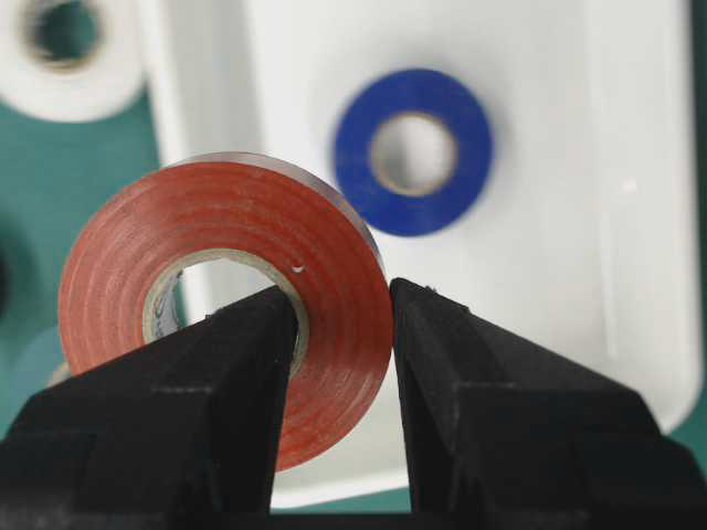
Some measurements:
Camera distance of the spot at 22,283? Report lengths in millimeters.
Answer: I'd say 326 mm.
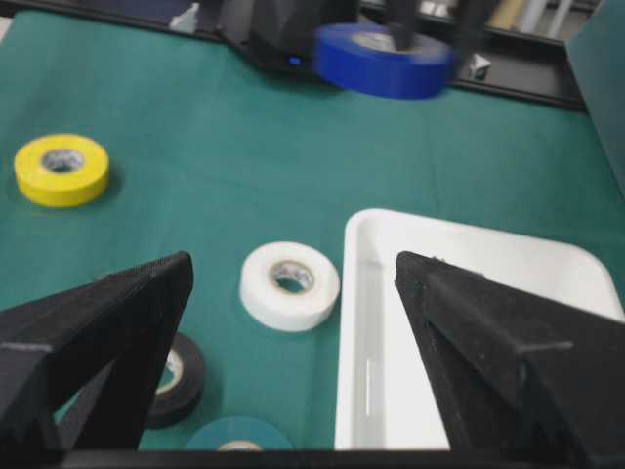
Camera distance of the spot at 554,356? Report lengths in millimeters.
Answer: I'd say 85 mm.
